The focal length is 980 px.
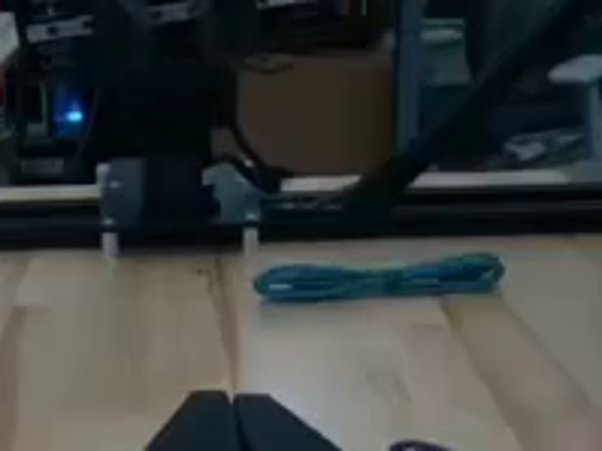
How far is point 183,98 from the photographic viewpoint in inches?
28.88

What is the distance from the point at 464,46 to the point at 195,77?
277.4 cm

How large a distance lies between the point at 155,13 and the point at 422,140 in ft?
0.971

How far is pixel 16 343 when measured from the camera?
58.0cm

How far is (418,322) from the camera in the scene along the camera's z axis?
2.055 ft

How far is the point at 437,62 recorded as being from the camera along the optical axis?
3305 mm

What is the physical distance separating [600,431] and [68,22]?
36.0 centimetres

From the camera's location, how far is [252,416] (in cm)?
9.9

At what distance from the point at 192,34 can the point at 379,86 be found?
1.989 m

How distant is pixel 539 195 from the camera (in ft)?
2.774

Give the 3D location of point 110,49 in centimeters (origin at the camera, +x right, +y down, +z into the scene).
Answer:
(-11.0, -10.0, 55.4)

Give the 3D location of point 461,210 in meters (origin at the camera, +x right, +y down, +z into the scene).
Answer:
(0.122, -0.011, 0.802)

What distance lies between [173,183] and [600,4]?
0.342 metres

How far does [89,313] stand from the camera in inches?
24.82

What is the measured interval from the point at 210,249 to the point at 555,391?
304 millimetres

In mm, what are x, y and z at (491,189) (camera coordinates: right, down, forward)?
(154, -29, 847)

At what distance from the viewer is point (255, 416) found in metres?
0.099

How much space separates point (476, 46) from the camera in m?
3.345
